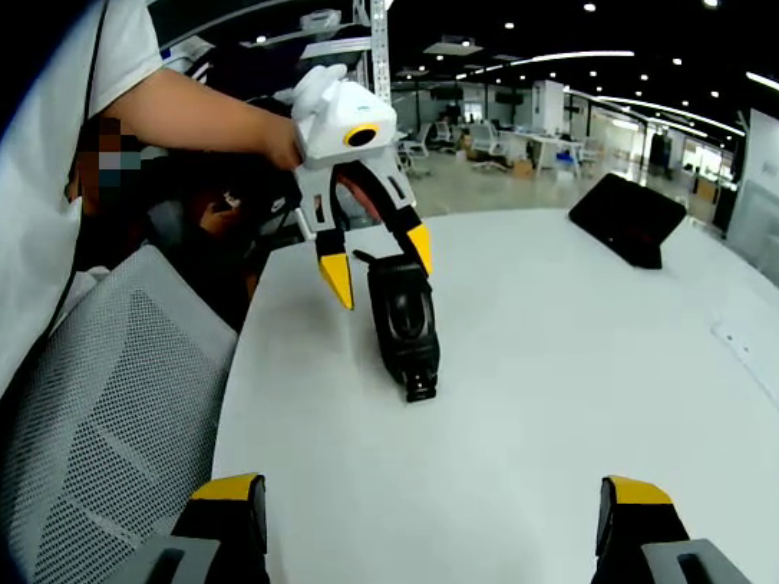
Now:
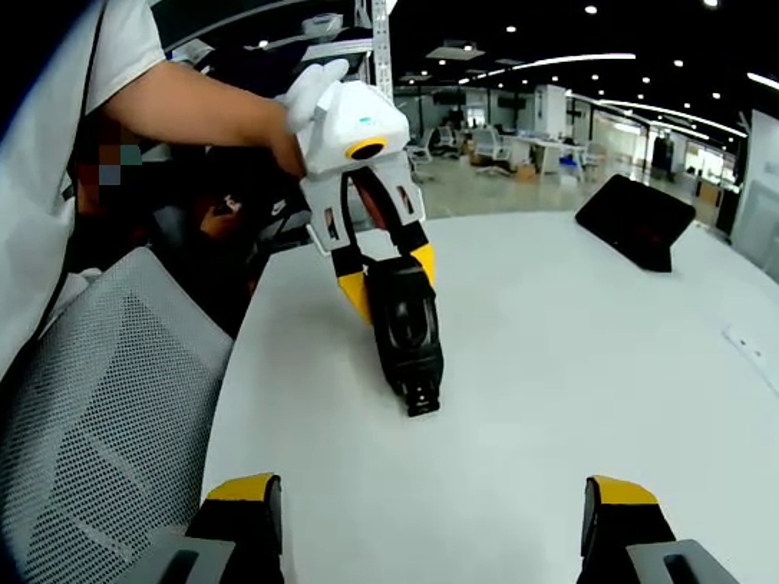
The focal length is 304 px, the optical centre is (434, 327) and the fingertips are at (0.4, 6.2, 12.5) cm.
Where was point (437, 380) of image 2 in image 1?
[434, 369]
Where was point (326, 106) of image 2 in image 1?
[328, 97]
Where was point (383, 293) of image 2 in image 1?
[383, 287]
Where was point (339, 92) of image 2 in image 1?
[338, 87]
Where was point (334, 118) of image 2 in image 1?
[336, 105]
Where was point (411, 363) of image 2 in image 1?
[409, 352]
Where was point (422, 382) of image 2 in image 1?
[420, 370]
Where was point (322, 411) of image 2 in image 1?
[323, 399]
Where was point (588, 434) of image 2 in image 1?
[581, 427]
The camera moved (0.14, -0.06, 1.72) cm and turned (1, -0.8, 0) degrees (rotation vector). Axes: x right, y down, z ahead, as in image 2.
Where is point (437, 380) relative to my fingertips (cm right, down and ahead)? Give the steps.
In image 1: (434, 369)
Lens distortion: small
Corrected for the turn = (434, 369) rotated by (-1, 0.8, 0) degrees = (438, 374)
Parallax in y = 374 - 380 = -6 px, too small to triangulate
Depth by eye ≈ 22.5 cm
Right of the camera = (x - centre x) × depth / focal length = (437 - 434) × 22.5 / 304 = 0.2 cm
Down from the camera = (y - centre y) × depth / focal length = (380 - 327) × 22.5 / 304 = 3.9 cm
Offset = (right, down, depth) - fingertips = (0.2, 3.9, 22.5) - (0.4, 6.2, 12.5) = (-0.2, -2.3, 10.0) cm
Between the fingers? no
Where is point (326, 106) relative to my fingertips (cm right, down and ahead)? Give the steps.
In image 1: (328, 97)
Lens distortion: too large to triangulate
Depth by eye ≈ 15.3 cm
Right of the camera ≈ -7.1 cm
Down from the camera ≈ -14.7 cm
Offset = (right, down, depth) - fingertips = (-7.1, -14.7, 15.3) - (0.4, 6.2, 12.5) = (-7.5, -20.9, 2.8) cm
Between the fingers? no
